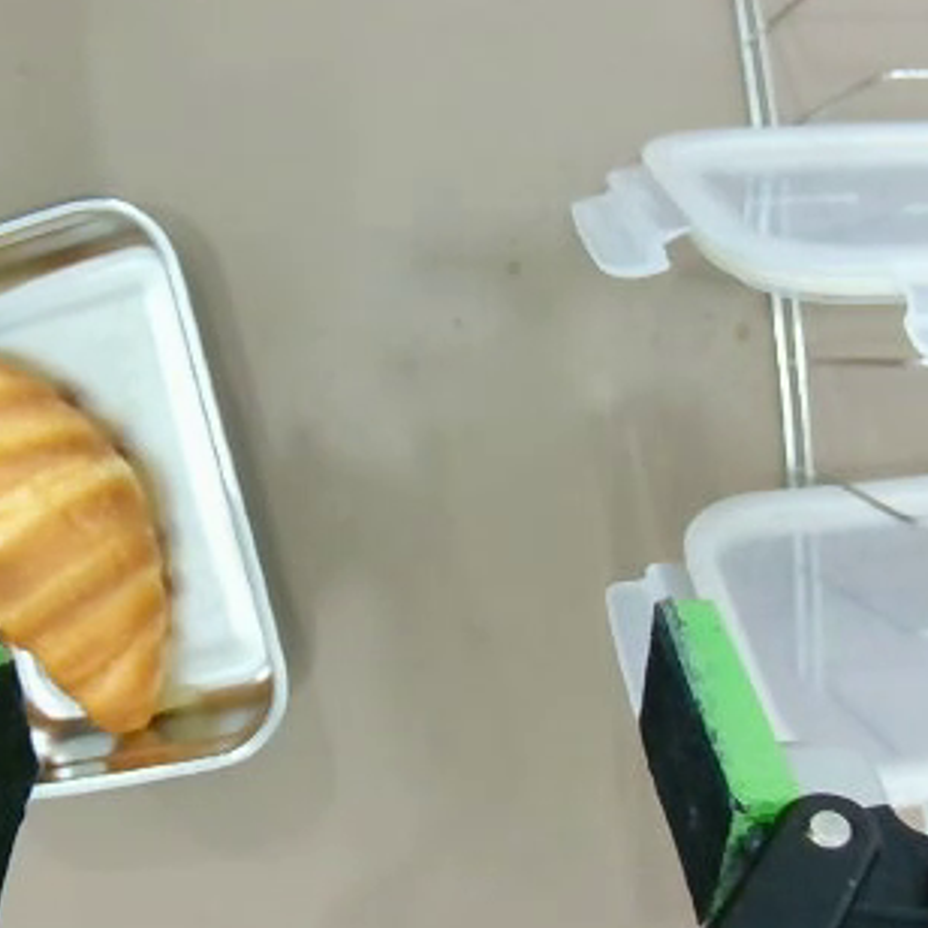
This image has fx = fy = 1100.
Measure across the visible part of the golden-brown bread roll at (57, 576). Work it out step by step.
True size ≈ 12.0 cm
Edges: (15, 366), (83, 705)
Size in the image = √((83 − 15)² + (705 − 366)²) = 346 px
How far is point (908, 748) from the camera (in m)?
0.214
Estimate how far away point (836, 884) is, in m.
0.078
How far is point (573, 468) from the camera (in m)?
0.367
